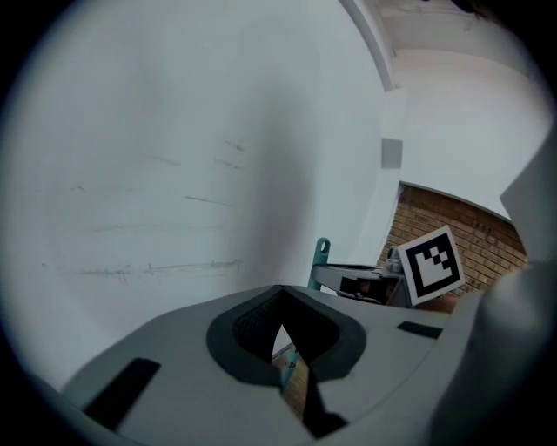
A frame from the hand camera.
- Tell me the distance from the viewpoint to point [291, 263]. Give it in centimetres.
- ~37.7 centimetres.
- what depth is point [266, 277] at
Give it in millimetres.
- ~322 millimetres.
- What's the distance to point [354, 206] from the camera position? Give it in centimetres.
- ~59.5 centimetres.
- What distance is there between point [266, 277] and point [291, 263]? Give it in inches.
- ~3.6 inches.
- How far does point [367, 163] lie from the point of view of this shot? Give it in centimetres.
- ~56.9 centimetres.
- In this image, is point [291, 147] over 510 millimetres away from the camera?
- No.
